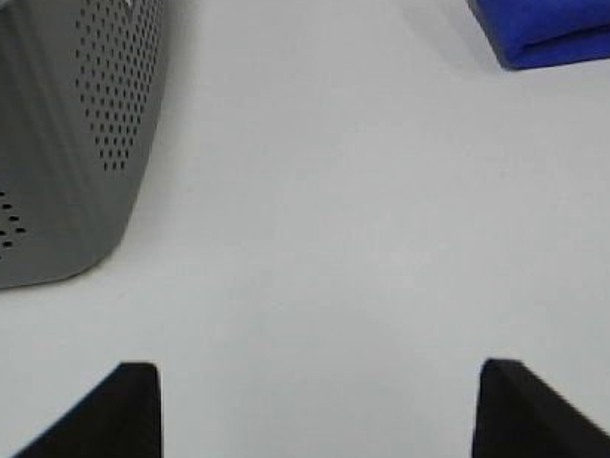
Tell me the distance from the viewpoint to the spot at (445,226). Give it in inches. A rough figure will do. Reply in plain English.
Looking through the camera, the spot at (445,226) is about 18 in away.

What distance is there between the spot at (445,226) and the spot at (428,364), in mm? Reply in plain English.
The spot at (445,226) and the spot at (428,364) sit about 97 mm from each other.

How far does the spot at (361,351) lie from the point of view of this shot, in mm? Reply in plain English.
The spot at (361,351) has a depth from the camera of 397 mm.

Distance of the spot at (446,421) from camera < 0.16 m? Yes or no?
No

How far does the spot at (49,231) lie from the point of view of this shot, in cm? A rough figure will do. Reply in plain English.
Measured from the camera, the spot at (49,231) is 39 cm away.

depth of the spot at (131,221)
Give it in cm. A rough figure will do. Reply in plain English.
The spot at (131,221) appears at a camera distance of 47 cm.

